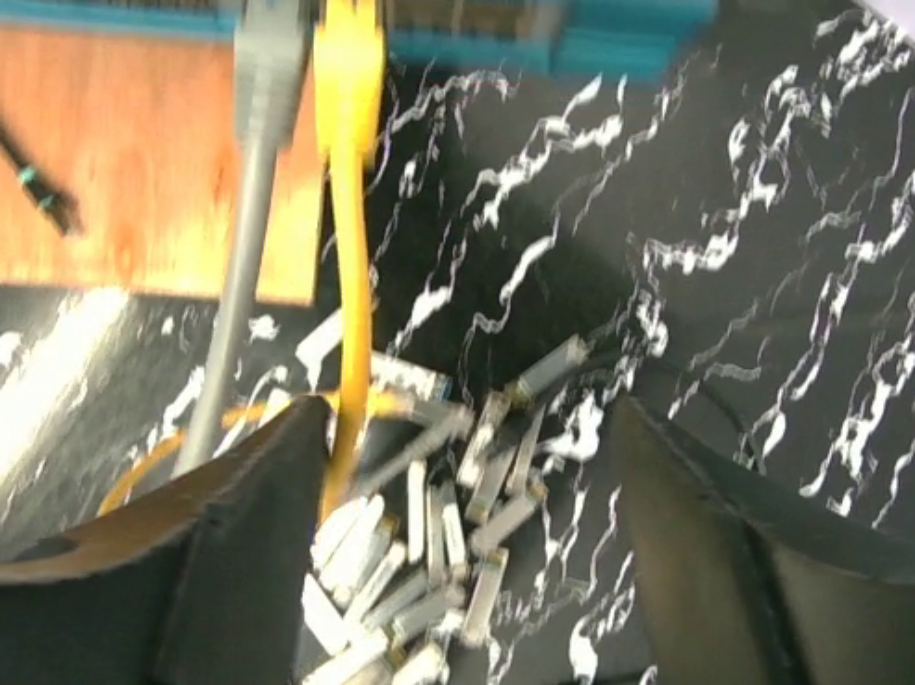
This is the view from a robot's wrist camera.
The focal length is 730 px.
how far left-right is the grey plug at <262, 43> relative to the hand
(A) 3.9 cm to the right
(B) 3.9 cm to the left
B
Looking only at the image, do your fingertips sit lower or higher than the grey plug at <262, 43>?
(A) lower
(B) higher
A
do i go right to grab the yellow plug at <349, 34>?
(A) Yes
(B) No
B
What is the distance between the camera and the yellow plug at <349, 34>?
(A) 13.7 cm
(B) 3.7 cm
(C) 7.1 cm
A
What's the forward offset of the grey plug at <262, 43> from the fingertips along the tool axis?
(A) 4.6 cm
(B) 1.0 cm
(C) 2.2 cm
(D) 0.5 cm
A
